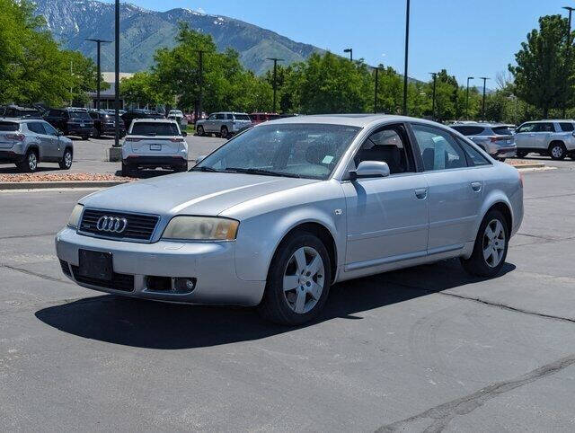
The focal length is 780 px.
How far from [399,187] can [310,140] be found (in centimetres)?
86

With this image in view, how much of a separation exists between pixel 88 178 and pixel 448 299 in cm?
1375

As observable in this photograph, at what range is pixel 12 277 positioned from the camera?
746 centimetres

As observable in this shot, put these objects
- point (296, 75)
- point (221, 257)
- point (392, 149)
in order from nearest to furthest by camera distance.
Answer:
point (221, 257) < point (392, 149) < point (296, 75)

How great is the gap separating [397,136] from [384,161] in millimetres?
306

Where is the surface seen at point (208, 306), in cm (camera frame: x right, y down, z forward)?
(-65, 74, 646)

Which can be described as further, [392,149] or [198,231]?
[392,149]

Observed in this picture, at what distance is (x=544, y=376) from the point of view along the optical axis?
4.91 m

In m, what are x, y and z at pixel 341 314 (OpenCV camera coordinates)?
(0.44, 0.79, 6.33)

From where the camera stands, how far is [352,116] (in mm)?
7297

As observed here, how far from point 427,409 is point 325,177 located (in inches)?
96.1

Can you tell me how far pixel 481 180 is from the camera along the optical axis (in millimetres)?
7652

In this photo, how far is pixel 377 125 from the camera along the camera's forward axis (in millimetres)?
6859

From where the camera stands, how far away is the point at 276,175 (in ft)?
20.9

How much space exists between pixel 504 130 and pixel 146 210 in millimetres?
29058

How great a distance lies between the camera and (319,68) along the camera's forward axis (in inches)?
2655

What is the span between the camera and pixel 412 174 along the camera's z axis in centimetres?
697

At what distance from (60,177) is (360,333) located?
48.0 feet

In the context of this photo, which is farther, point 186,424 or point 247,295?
point 247,295

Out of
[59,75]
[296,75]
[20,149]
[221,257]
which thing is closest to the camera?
[221,257]

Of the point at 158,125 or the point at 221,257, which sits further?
the point at 158,125

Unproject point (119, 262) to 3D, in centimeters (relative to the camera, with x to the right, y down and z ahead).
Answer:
(-116, 32, 540)

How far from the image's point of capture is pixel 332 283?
20.6ft
